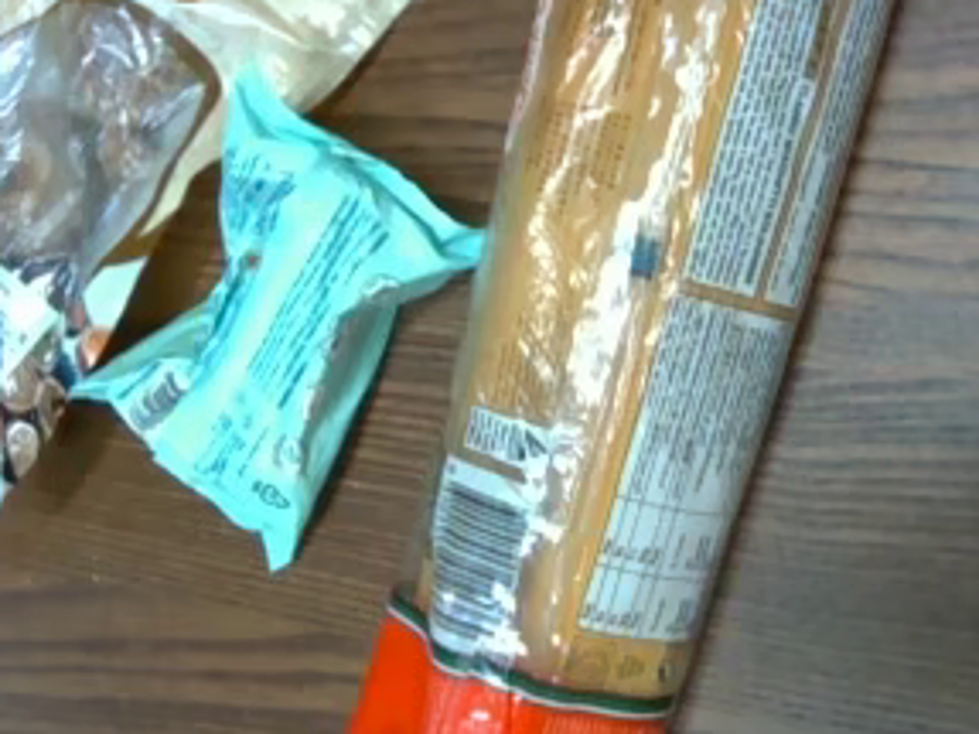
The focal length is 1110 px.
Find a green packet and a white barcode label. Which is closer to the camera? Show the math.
Green packet: at (237, 394), depth: about 31.3 cm
White barcode label: at (479, 517), depth: about 26.1 cm
Comparison: 26.1 < 31.3
Answer: white barcode label
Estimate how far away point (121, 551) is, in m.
0.373
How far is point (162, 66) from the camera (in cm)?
32.7
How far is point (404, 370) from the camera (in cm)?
32.4
